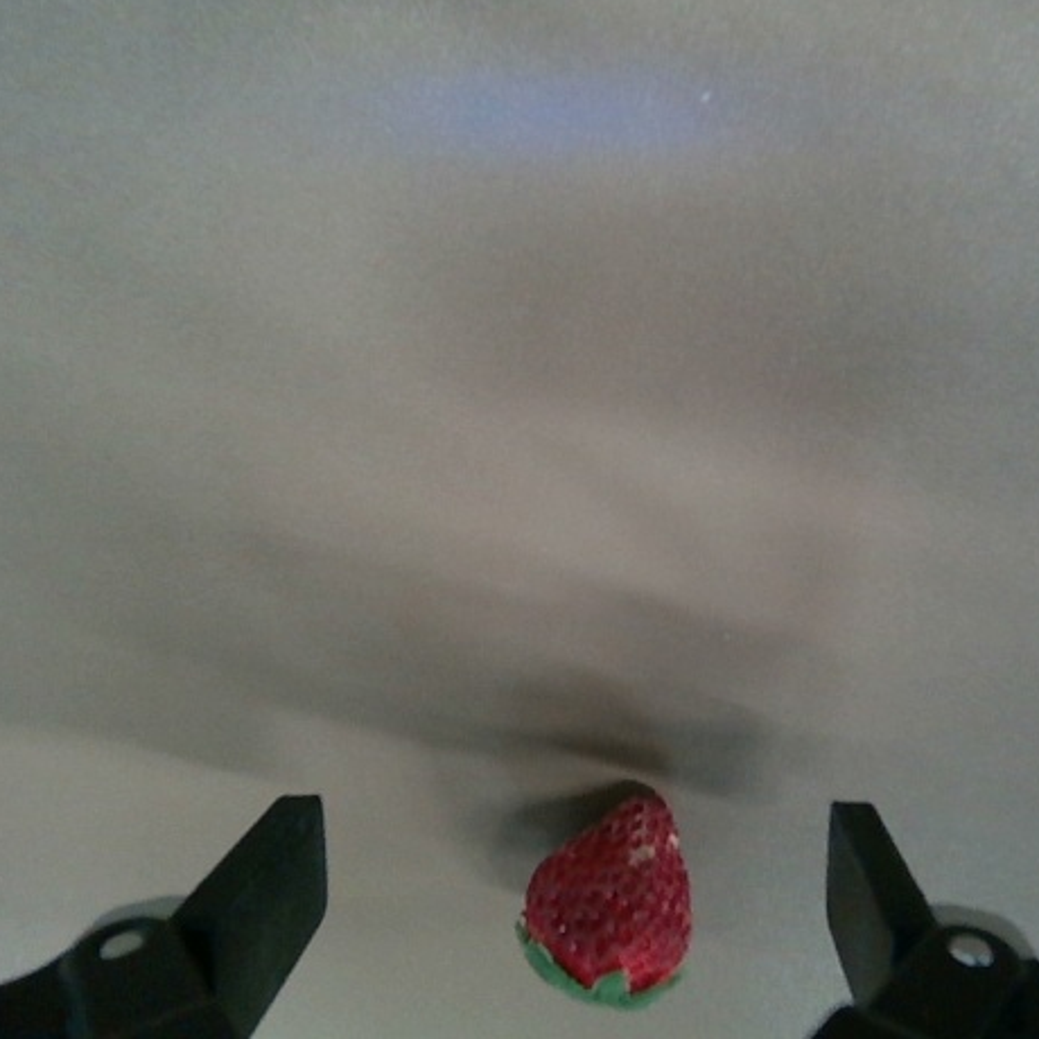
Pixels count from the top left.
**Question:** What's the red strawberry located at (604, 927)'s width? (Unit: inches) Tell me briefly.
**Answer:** roughly 1.2 inches

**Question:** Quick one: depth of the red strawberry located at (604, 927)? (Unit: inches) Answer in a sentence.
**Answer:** I'd say 6.0 inches.

